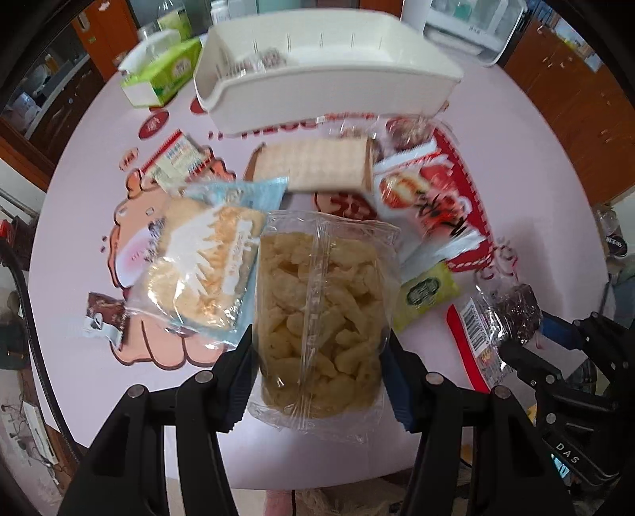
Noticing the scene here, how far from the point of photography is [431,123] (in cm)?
26.2

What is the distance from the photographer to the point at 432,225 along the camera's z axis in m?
0.165

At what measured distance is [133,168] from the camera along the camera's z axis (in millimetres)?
238

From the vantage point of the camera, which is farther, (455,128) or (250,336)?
(455,128)

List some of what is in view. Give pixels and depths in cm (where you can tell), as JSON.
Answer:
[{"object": "white bin", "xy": [330, 76], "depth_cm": 18.4}, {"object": "tissue box", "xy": [163, 76]}, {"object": "table", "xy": [536, 167]}]

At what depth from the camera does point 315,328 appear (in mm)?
91

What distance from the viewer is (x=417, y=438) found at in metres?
0.175

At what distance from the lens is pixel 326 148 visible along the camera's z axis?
19.7 centimetres

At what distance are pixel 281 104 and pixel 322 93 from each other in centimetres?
4.4

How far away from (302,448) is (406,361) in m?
0.158

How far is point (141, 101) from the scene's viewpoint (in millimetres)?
257

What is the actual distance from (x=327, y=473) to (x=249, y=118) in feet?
1.197

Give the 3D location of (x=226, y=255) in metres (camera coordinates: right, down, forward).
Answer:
(-0.069, -0.011, 0.182)

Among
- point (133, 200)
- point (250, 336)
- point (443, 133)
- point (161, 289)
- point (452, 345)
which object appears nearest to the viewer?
point (250, 336)

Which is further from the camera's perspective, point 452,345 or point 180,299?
point 452,345

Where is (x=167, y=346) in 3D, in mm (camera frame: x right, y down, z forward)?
(-139, 73, 190)

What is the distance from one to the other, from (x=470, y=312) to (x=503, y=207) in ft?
0.665

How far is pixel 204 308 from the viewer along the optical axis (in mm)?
178
